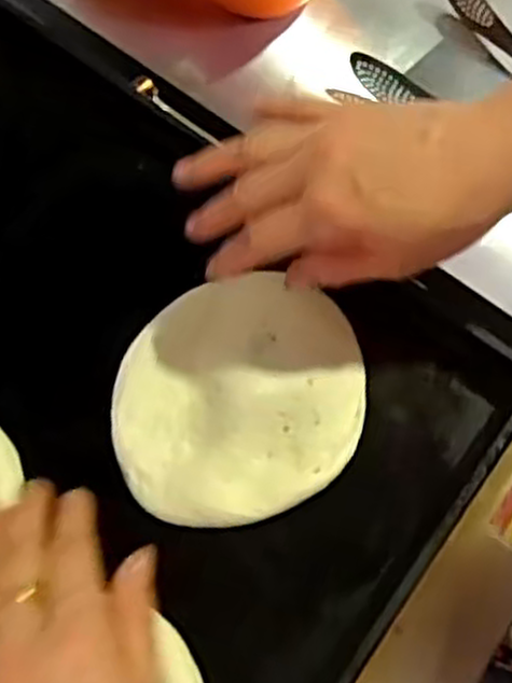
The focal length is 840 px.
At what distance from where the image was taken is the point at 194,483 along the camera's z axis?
17.37 inches

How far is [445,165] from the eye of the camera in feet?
1.108

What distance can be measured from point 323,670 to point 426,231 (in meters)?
0.224

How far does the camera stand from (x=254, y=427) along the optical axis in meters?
0.444

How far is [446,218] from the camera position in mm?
341

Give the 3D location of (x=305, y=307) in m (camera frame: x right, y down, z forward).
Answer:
(0.027, -0.019, 0.447)

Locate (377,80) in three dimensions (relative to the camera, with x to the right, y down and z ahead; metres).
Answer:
(0.090, -0.194, 0.596)

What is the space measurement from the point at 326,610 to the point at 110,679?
0.440 feet

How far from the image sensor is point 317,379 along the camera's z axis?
43.8 cm

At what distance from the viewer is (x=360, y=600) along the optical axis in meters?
0.456

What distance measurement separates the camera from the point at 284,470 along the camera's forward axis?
0.438m

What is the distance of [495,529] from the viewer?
39.2 centimetres

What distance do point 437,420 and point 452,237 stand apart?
0.136 metres

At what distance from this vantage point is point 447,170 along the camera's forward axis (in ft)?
1.108

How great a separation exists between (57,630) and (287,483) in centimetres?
12.5

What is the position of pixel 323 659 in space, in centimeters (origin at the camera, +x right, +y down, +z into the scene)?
(3.6, 14.9, 44.3)

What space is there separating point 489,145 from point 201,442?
211 millimetres
